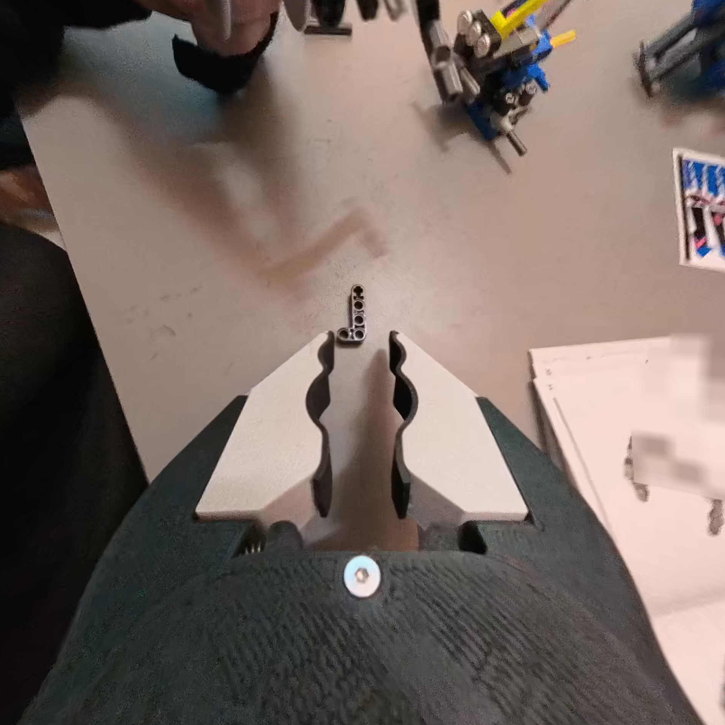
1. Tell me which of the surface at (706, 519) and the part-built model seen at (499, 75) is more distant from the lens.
part-built model seen at (499, 75)
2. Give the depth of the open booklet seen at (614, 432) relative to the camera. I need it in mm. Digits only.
161
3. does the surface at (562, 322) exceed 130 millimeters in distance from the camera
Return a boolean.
true
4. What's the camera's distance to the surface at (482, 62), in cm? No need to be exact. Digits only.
16
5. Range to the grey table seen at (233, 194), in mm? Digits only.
176
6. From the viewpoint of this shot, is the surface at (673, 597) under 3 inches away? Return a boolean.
false
